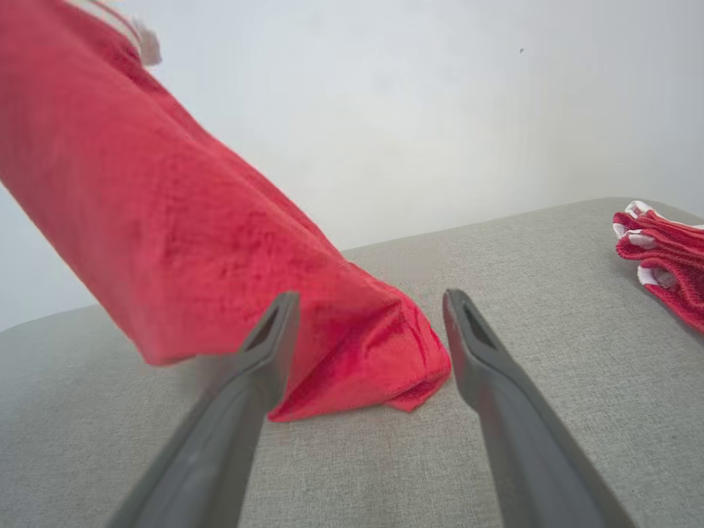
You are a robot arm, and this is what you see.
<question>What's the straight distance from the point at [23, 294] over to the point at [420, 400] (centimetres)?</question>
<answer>91</answer>
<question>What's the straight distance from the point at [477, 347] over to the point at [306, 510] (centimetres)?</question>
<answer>16</answer>
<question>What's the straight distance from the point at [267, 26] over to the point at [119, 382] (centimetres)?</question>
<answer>52</answer>
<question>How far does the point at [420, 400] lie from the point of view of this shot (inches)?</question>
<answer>9</answer>
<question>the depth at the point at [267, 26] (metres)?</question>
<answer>0.56</answer>
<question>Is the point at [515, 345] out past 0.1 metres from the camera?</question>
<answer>Yes.</answer>
